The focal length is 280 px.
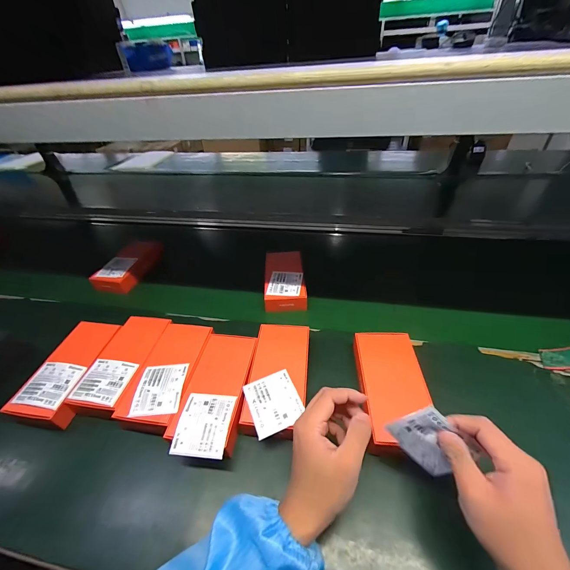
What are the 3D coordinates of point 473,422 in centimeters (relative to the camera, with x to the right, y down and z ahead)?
(18.7, 13.6, 27.6)

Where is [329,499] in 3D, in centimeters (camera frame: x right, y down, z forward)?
(4.3, 20.7, 26.8)

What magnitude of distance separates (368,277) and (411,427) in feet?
1.95

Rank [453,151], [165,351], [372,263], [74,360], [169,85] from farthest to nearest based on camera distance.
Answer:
[453,151] → [372,263] → [74,360] → [165,351] → [169,85]

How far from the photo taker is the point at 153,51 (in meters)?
1.13

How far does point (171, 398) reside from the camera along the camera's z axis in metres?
0.42

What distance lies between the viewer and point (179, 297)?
1.39 m

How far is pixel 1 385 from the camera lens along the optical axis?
576mm

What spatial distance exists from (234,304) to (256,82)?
155.8 centimetres

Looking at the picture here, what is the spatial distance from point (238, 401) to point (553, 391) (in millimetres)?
500

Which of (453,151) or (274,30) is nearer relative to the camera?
(274,30)

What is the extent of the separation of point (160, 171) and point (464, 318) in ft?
6.79

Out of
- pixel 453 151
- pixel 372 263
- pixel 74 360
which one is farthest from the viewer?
pixel 453 151

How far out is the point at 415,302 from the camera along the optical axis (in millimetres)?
819

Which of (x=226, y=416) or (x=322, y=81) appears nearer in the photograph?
(x=322, y=81)

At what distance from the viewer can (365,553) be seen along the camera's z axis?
310mm

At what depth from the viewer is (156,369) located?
0.47m

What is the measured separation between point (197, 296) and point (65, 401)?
3.464 feet

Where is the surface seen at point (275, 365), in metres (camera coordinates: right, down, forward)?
(-0.016, 0.131, 0.452)

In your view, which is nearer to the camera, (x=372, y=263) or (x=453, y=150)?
(x=372, y=263)

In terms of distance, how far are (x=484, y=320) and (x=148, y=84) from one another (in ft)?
2.80

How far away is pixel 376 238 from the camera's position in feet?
2.77

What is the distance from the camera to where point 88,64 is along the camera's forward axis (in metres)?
0.93
